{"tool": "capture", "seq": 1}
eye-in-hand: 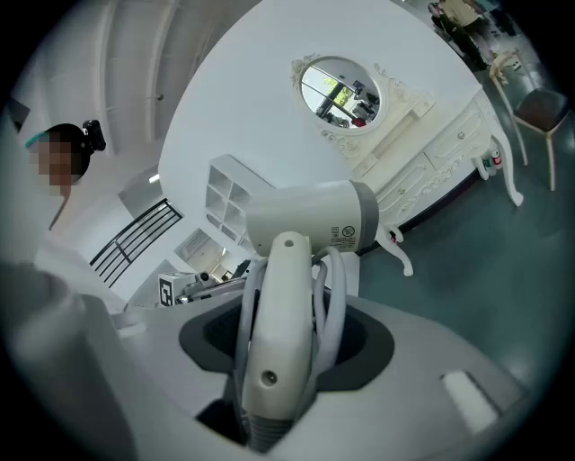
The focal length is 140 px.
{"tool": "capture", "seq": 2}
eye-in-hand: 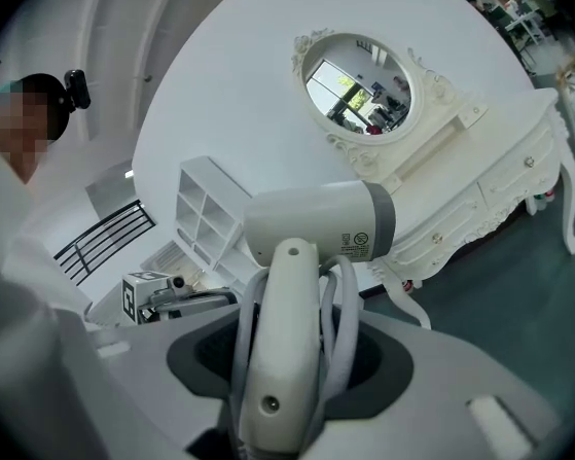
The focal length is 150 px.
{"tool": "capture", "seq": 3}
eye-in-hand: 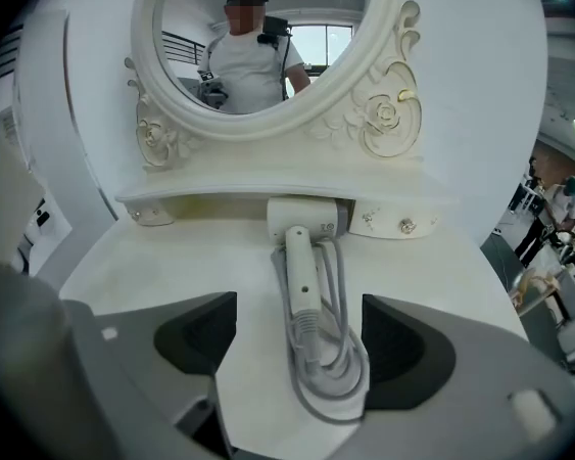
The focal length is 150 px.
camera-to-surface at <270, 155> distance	30 cm
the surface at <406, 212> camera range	21 cm
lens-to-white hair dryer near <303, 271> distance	17 cm
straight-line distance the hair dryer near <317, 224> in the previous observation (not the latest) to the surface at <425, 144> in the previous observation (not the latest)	75 cm
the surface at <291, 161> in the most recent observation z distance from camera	30 cm
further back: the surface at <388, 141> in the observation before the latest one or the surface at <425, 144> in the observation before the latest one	the surface at <388, 141> in the observation before the latest one
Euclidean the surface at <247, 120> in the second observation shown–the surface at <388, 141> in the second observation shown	86 cm
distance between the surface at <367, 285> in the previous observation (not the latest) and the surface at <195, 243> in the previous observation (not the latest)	174 cm
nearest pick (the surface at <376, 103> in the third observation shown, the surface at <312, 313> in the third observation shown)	the surface at <312, 313> in the third observation shown
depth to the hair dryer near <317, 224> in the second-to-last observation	12 cm
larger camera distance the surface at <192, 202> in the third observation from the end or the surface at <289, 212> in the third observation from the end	the surface at <192, 202> in the third observation from the end
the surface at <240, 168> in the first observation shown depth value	130 cm
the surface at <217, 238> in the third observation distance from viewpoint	29 cm
